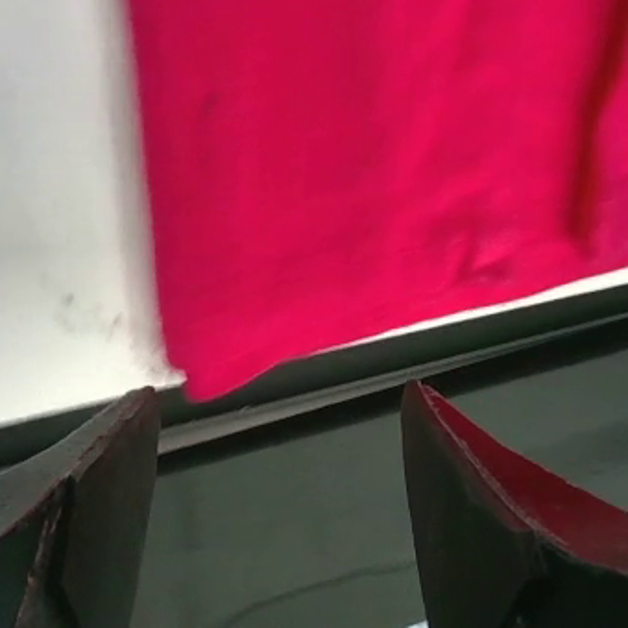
(1) Give the distance from the end effector fingertips to the red cloth seen at <434, 93>. Use centimeters. Answer in JSON.
Solution: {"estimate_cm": 9.6}
